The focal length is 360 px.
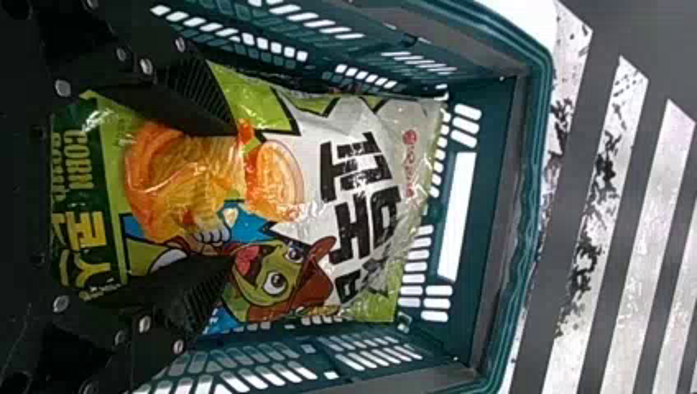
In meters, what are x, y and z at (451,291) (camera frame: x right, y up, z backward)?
(0.068, -0.064, -0.236)

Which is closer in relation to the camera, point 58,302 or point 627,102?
point 58,302

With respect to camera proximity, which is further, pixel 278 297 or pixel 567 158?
pixel 567 158

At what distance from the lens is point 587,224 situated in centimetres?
193.6

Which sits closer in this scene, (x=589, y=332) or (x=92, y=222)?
(x=92, y=222)

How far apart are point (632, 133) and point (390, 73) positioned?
2.497m

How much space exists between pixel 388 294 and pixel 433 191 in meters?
0.082

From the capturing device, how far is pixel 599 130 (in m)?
1.892

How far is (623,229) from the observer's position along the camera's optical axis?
85.12 inches

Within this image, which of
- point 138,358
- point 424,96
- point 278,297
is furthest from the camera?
point 424,96

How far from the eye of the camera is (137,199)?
0.168 meters

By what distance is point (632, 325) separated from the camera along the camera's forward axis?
2413mm

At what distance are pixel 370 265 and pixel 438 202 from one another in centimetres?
6.6

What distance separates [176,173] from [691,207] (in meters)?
3.674

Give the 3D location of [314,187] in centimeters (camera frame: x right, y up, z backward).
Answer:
(-2.0, 0.4, -21.0)

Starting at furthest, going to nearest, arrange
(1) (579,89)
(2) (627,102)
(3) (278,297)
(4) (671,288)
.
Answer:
(4) (671,288) → (2) (627,102) → (1) (579,89) → (3) (278,297)

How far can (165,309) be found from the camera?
131 millimetres

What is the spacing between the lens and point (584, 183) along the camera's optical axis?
73.80 inches

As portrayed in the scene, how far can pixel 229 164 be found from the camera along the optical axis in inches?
7.30

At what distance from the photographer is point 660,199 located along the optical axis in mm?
2400

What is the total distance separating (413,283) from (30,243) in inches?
8.83

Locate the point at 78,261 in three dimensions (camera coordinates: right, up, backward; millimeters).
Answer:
(-124, -31, -162)

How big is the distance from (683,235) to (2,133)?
3.703 meters
